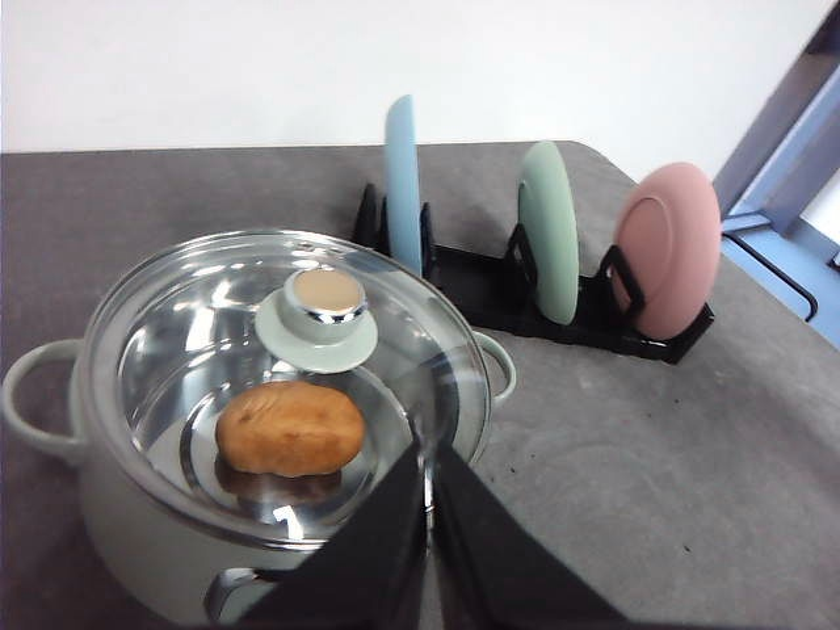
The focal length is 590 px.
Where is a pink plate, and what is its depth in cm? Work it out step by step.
Position in the image: (670, 223)
Edges: (654, 172), (690, 321)
Apparent size = √((690 − 654)² + (321 − 172)²) = 153 px
Physical size ≈ 17.1 cm
Depth = focal length × physical size ÷ apparent size = 590 × 17.1 ÷ 153 = 65.9 cm
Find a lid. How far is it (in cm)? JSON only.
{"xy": [173, 348], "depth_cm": 40.6}
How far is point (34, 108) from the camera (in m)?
0.619
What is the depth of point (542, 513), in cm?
50.5
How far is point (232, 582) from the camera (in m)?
0.291
